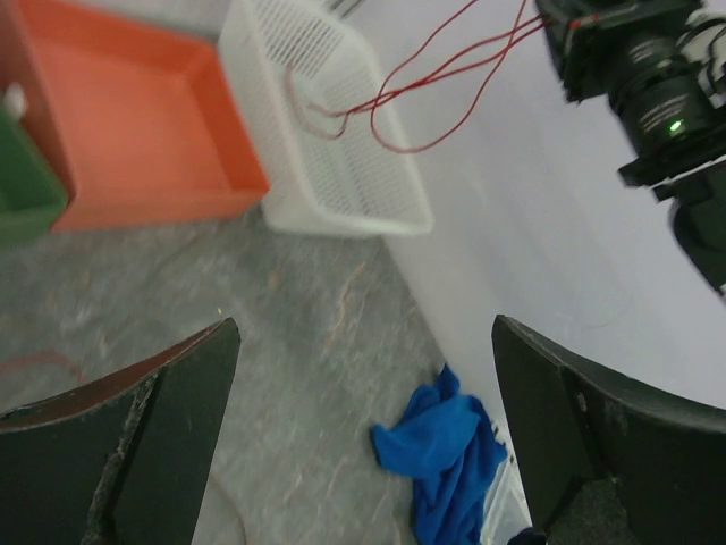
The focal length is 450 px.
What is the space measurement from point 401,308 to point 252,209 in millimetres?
281

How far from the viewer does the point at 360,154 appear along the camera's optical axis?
69.1cm

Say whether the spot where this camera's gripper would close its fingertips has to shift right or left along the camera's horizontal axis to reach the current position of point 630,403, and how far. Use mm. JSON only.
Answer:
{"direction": "right", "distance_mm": 47}

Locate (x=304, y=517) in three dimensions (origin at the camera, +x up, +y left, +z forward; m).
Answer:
(-0.231, 0.062, 0.419)

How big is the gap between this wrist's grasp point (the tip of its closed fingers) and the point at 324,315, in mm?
404

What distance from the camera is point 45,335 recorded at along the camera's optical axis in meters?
0.31

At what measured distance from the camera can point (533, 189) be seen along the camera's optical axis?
640mm

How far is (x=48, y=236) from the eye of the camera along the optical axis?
0.34 m

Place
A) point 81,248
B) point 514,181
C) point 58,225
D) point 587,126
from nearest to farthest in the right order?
point 58,225 < point 81,248 < point 587,126 < point 514,181

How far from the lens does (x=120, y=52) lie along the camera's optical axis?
43.4 centimetres

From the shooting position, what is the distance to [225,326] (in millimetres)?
138

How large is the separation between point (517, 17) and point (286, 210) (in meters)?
0.41

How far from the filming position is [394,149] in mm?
669

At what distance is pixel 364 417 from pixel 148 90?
436 millimetres

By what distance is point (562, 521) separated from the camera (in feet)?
0.32

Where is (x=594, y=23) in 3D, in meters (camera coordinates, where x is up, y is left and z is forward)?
(0.190, -0.170, 0.332)

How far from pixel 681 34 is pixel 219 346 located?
0.40 metres

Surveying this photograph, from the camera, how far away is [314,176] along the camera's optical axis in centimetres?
63.3

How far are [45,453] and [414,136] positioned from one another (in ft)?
2.29

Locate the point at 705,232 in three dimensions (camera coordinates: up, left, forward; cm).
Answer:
(2.8, -22.4, 29.3)

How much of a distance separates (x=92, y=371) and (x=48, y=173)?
0.475 feet

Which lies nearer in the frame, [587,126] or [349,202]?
[587,126]

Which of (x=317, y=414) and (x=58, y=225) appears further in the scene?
(x=317, y=414)

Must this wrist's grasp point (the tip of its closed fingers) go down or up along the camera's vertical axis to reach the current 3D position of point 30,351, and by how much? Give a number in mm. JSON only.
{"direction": "down", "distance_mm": 35}

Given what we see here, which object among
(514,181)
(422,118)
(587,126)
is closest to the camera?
(587,126)

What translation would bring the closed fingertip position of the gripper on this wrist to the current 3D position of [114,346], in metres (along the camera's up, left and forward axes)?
(-0.038, 0.199, 0.197)

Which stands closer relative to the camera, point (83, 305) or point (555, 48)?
point (83, 305)
